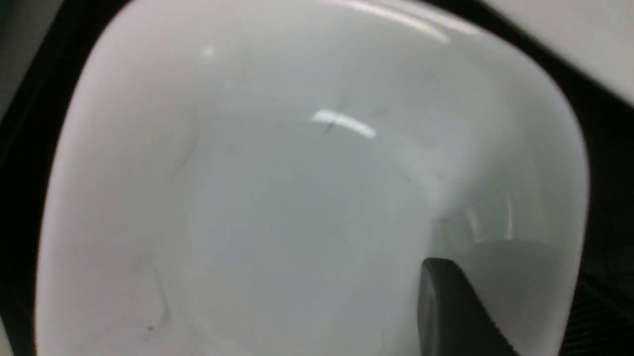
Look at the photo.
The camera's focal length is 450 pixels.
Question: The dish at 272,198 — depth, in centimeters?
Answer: It's 13.7 cm away.

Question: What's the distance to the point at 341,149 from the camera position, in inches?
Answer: 5.3 in from the camera.

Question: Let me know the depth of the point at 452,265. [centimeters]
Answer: Estimated at 11.2 cm.

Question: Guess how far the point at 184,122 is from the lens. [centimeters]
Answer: Roughly 13.6 cm from the viewpoint.

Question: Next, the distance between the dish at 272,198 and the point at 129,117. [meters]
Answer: My estimate is 0.048 m.

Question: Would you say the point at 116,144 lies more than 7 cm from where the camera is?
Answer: Yep.

